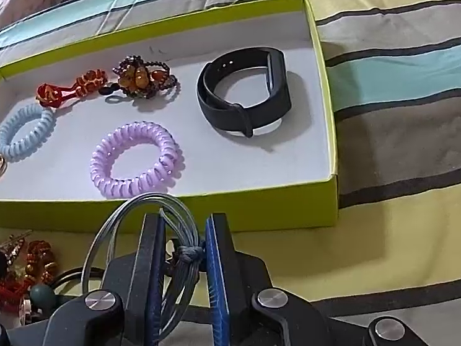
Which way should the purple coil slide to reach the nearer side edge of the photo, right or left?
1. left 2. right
1
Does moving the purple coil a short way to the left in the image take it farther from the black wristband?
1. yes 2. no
1
